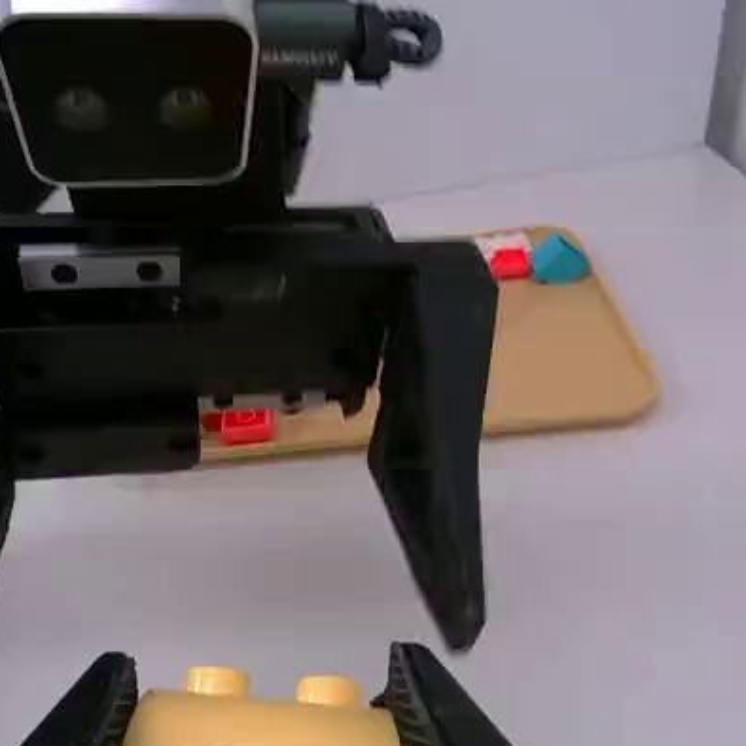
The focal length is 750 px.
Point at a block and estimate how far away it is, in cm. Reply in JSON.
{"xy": [559, 262], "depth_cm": 59.1}
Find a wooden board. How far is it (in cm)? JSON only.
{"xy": [568, 362], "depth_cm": 51.7}
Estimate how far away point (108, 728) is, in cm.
7.6
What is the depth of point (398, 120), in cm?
74.1
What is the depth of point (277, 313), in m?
0.17
